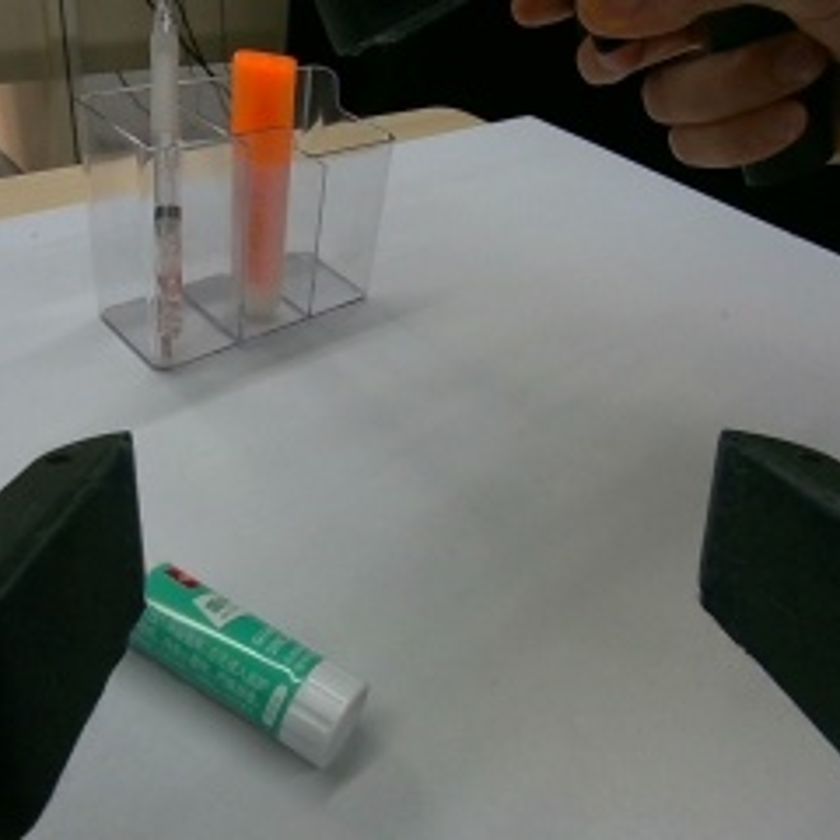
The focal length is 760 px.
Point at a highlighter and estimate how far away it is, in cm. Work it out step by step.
Position in the image: (264, 71)
Edge pixels: (264, 54), (264, 316)
Span in the image = 316 - 54 = 262 px
Real span ~ 11.0 cm
Distance from the camera = focal length * real span / span in the image = 760 * 11.0 / 262 = 31.9 cm
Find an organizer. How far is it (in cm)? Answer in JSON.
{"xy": [334, 208], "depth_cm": 34.5}
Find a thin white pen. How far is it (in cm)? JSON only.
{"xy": [169, 204], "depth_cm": 28.5}
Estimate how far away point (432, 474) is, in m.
0.307
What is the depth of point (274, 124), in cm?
30.5
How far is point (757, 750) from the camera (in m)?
0.231
